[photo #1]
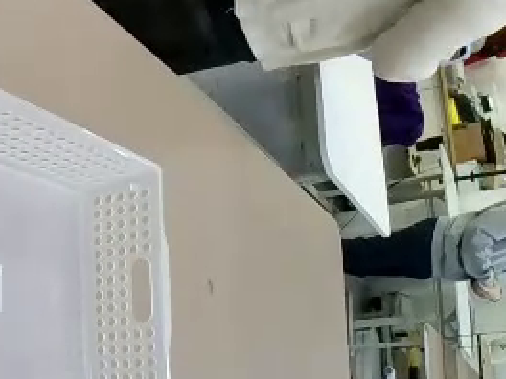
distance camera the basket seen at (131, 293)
0.566 m
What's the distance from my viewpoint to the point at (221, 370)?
0.797 m
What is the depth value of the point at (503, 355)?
4.134 m
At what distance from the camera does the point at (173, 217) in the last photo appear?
0.753 m
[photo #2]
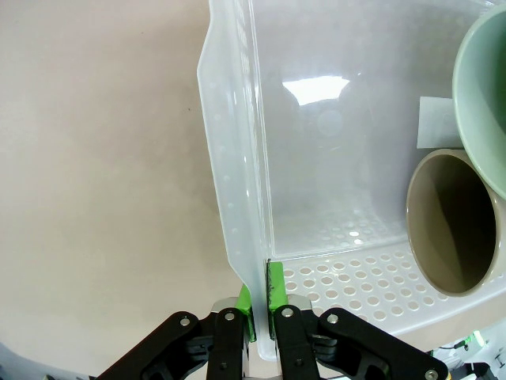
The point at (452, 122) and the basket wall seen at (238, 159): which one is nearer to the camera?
the basket wall seen at (238, 159)
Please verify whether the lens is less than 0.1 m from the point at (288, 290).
no
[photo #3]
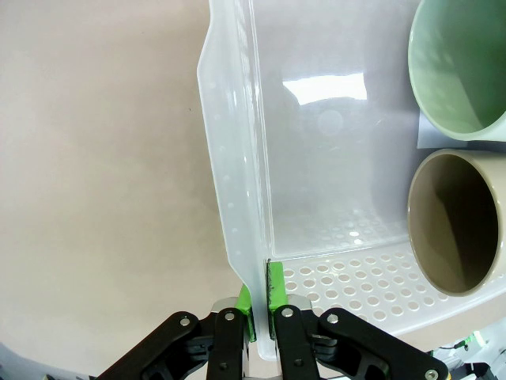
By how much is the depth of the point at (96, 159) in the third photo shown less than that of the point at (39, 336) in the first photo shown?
0.355 m
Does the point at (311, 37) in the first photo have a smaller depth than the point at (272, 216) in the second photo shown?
no
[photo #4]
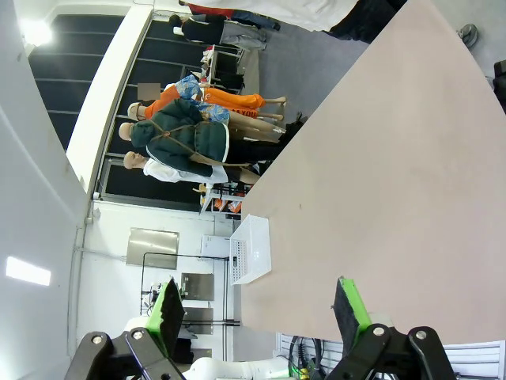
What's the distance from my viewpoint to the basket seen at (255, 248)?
0.998 m
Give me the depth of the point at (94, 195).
3.995 m
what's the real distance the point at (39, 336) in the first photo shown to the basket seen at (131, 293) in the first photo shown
0.086 m
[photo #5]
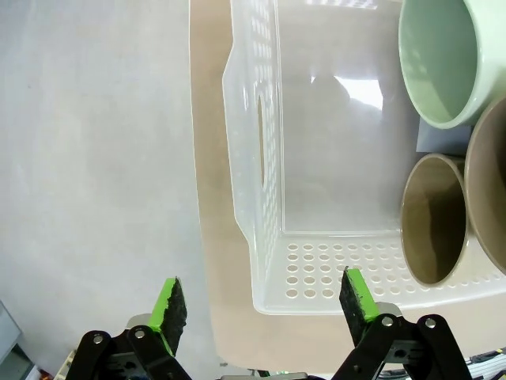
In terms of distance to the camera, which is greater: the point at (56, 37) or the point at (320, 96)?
the point at (56, 37)
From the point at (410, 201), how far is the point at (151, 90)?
1.064 m
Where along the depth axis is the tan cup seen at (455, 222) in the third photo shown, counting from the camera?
0.173 m
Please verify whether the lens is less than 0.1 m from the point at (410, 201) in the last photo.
no
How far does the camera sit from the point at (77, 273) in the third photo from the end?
0.208 m
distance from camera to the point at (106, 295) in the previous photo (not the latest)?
3.568 m
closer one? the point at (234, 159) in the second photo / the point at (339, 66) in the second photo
the point at (234, 159) in the second photo
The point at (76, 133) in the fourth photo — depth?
3.812 m
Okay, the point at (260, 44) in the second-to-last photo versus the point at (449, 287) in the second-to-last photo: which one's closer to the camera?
the point at (449, 287) in the second-to-last photo
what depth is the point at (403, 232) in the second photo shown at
0.199 m
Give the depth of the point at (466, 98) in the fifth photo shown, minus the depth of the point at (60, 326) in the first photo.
-0.408 m
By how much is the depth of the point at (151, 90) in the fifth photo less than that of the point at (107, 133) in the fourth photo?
3.255 m
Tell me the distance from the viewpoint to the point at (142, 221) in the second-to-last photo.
4.197 m
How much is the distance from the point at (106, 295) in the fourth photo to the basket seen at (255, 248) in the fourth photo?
3.544 m
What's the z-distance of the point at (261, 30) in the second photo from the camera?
0.137 m
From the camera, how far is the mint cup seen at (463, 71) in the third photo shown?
0.144 m
